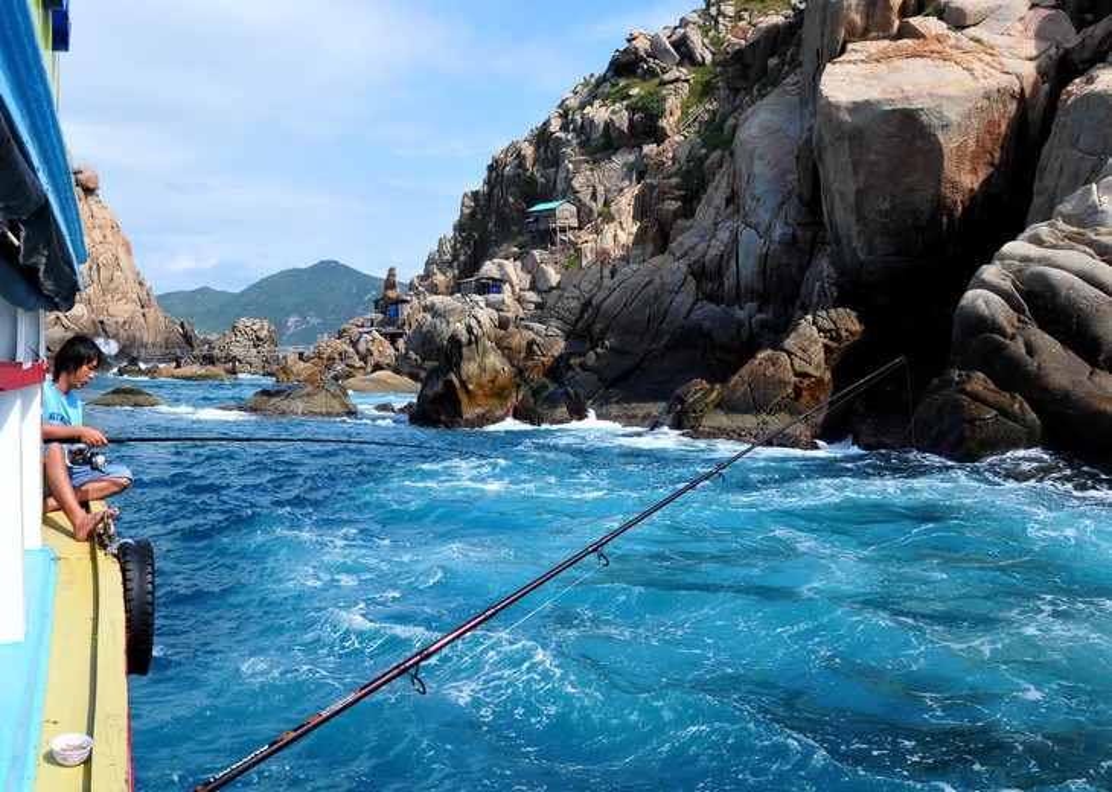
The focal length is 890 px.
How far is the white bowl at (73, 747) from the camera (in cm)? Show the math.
Endpoints: (49, 749), (92, 749)
Physical size ≈ 16.0 cm
Apparent size = 92 - 49 = 43 px
Distance from the camera = focal length · physical size / apparent size = 890 · 16.0 / 43 = 331.2 cm
